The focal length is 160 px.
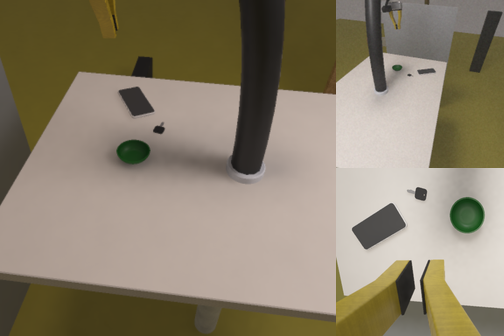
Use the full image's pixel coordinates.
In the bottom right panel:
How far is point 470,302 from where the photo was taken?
0.44 m

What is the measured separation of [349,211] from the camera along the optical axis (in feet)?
1.62

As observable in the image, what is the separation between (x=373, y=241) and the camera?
1.585 feet

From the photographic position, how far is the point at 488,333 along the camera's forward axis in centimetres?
65.9

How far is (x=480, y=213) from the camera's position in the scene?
36.4 centimetres

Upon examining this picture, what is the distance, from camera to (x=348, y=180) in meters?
0.47
